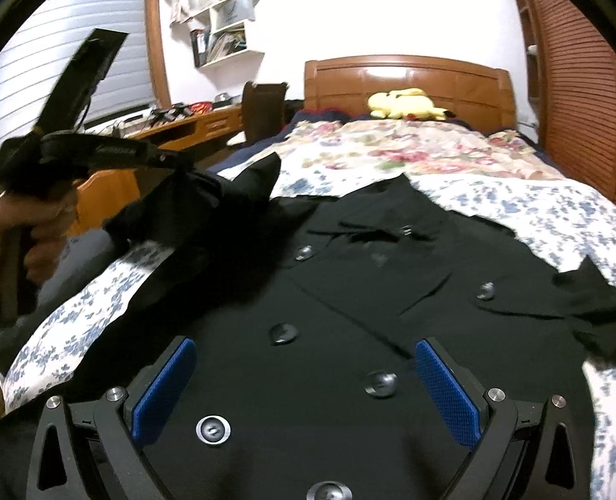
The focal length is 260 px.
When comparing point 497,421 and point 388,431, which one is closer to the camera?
point 497,421

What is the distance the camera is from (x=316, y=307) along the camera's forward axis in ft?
0.843

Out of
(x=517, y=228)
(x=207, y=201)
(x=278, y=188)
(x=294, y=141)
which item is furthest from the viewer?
(x=294, y=141)

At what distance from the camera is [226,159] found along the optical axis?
961 millimetres

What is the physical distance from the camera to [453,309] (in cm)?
22.7

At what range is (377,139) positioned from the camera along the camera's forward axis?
1.057m

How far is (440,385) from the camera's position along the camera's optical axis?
0.082 metres

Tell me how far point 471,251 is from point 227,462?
13.57 inches

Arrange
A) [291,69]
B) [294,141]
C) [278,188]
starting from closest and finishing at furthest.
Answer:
[278,188], [294,141], [291,69]

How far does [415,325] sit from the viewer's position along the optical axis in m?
0.222

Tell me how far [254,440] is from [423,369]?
12.8 centimetres

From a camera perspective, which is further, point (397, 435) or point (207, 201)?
point (207, 201)

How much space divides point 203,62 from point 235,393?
7.462ft

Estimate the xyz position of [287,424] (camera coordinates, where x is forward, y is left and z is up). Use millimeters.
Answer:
(155, 15, -124)

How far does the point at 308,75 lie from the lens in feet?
5.007

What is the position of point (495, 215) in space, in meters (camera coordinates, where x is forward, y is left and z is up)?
(0.391, -0.350, 0.071)

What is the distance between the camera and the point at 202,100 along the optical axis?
176.6 centimetres

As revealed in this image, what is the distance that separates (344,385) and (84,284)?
0.450m

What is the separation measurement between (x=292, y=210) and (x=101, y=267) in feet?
1.206

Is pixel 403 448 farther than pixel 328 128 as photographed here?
No

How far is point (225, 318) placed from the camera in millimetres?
250

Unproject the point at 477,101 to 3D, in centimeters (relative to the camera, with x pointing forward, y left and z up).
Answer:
(117.5, -106.6, 96.0)

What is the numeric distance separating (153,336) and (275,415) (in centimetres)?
15.6
